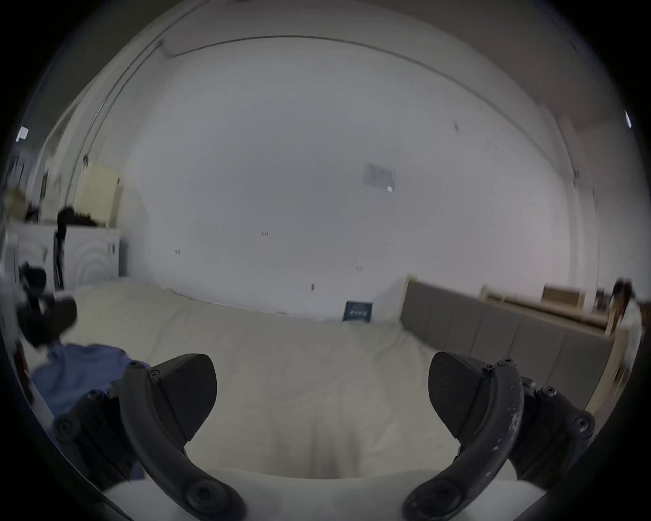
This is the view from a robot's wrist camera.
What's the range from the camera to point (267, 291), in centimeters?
114.0 centimeters
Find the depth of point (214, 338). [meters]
0.618 meters
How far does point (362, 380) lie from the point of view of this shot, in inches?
20.1 inches
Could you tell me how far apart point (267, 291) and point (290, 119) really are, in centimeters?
118.0 centimeters
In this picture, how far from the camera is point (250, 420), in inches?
11.9 inches
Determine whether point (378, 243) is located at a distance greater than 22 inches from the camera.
yes
